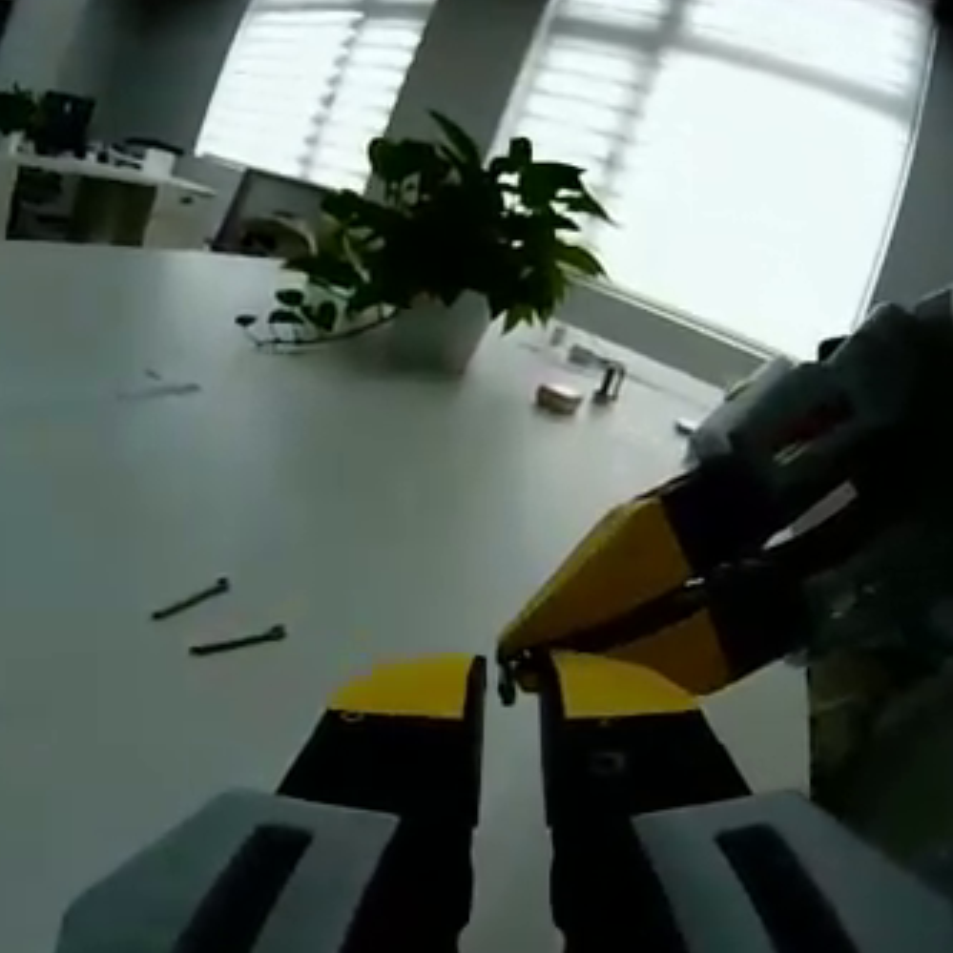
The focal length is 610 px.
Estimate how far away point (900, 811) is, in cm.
20.1
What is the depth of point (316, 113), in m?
3.288
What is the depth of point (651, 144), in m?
2.417
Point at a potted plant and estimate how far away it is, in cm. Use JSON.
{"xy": [453, 247], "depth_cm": 81.8}
